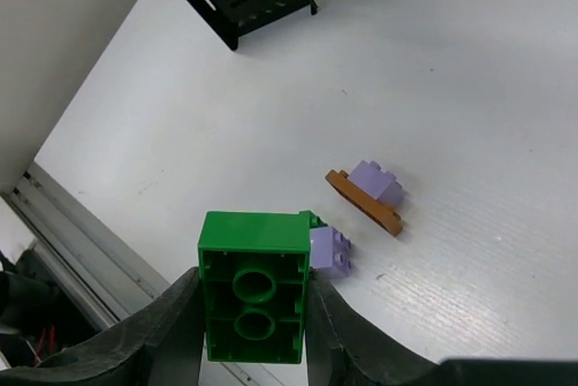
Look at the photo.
> I need the length of the pale purple lego at 378,181.
4.3 cm
> Which object lies further away from the lens, the desk at 493,86 or the green lego at 255,249?
the desk
> Would you mind estimating how wide the pale purple lego at 378,181 is?
2.3 cm
> Find the depth of the brown lego at 363,202.
33.0 cm
> I want to know how far the pale purple lego at 378,181 is from the camera.
33.0 cm
